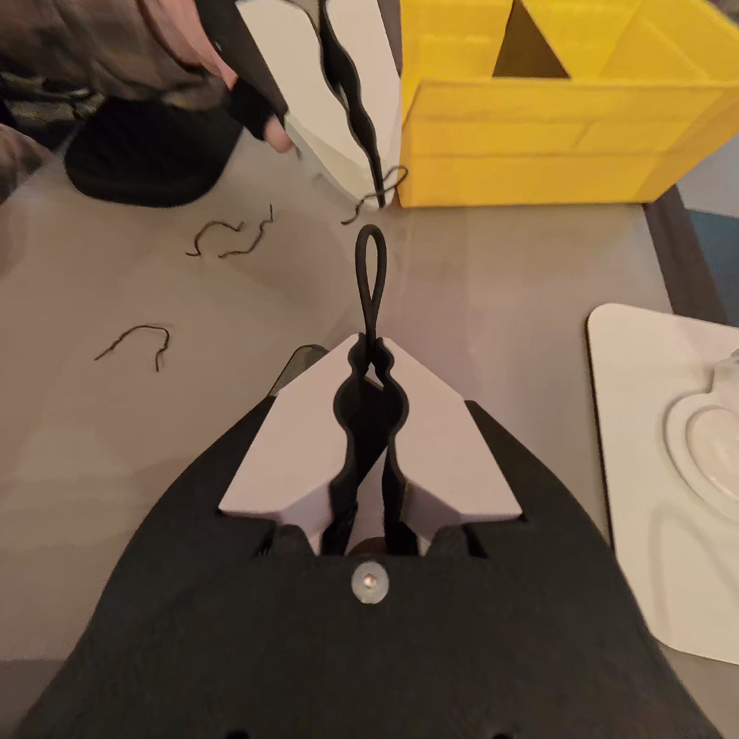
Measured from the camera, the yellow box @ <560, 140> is 24.3 centimetres away.
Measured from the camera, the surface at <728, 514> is 18.9 centimetres away.
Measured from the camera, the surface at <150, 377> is 20.9 centimetres away.
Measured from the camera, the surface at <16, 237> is 24.7 centimetres away.
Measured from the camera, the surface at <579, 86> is 20.6 centimetres away.
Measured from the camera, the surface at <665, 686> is 4.3 centimetres away.
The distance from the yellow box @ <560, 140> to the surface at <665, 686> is 31.8 centimetres.
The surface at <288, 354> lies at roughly 22.3 centimetres from the camera.
